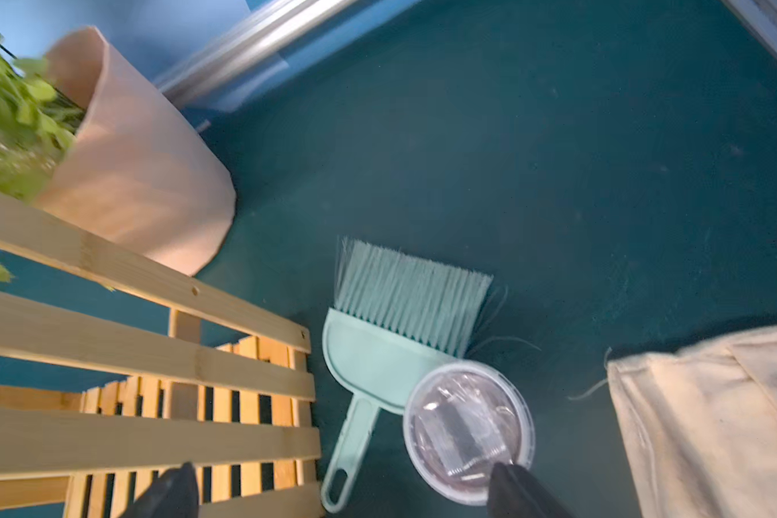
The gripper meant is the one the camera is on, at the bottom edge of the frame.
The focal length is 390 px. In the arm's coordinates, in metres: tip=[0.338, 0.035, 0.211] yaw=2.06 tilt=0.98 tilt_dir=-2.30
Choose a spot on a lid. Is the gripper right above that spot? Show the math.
Lid: at (467, 414)
Spot straight below the gripper: (455, 477)
Gap right in the picture ≈ 0.011 m
Gap up in the picture ≈ 0.031 m
Picture right, in the arm's axes = (cos(yaw), sin(yaw)) = (cos(2.06), sin(2.06)) = (-0.470, 0.883)
Picture up, in the arm's axes = (-sin(yaw), cos(yaw)) = (-0.883, -0.470)
Move = gap right * picture right + gap up * picture up = 0.011 * (-0.470, 0.883) + 0.031 * (-0.883, -0.470) = (-0.033, -0.005) m
New position = tip + move = (0.338, 0.035) + (-0.033, -0.005) = (0.305, 0.030) m
Distance to move = sqrt((-0.033)^2 + (-0.005)^2) = 0.033 m
Lined up (within 0.02 m)? 0.033 >= 0.02, so no
